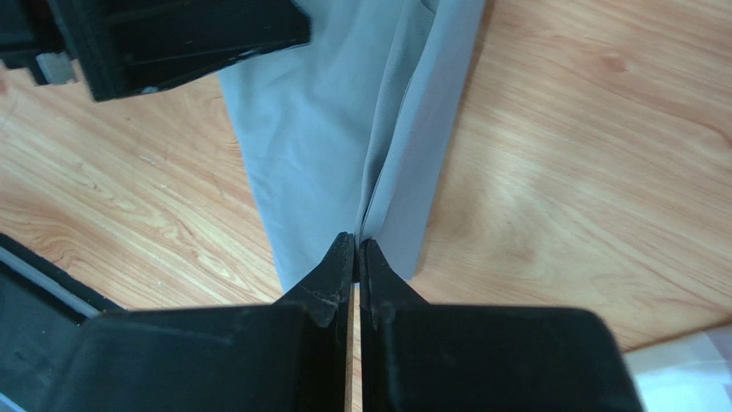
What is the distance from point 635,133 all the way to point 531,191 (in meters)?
0.047

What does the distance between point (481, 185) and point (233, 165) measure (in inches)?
5.46

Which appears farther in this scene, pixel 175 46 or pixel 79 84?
pixel 79 84

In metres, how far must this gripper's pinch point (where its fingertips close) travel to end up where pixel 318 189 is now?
0.060

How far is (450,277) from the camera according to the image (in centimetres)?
19.2

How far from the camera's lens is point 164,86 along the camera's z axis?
4.91 inches

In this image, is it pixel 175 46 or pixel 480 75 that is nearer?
pixel 175 46

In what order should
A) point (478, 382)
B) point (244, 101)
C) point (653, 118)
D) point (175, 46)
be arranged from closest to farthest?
point (478, 382)
point (175, 46)
point (653, 118)
point (244, 101)

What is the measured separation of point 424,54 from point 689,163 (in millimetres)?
119

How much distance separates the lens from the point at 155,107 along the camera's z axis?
22.2cm

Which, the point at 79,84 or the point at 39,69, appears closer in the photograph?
the point at 39,69

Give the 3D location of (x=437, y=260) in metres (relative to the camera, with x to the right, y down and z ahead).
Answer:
(0.039, 0.029, 0.192)

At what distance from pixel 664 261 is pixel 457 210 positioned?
0.303ft

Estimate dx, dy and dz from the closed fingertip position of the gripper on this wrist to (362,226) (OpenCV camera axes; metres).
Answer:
(0.001, -0.008, 0.001)

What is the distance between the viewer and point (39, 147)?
25.8 centimetres

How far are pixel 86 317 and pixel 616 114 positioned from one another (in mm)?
377

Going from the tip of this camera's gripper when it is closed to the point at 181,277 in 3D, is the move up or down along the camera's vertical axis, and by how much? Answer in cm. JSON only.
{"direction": "down", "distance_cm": 3.1}

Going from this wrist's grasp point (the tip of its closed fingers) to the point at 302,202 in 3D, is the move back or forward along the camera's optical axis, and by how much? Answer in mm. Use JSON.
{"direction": "forward", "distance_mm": 54}

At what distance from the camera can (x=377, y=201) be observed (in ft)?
0.513

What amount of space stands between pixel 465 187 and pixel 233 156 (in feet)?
0.429

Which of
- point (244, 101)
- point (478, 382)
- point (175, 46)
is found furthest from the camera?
point (244, 101)

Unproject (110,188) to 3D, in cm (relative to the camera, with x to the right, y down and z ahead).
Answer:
(-17.0, -1.1, 24.7)

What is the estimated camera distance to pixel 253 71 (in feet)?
0.637

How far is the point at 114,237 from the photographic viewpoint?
0.841 feet

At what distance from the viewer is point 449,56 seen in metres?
0.152

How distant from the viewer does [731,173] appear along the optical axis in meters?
0.148

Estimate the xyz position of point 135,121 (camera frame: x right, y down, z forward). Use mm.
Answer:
(-141, -52, 229)
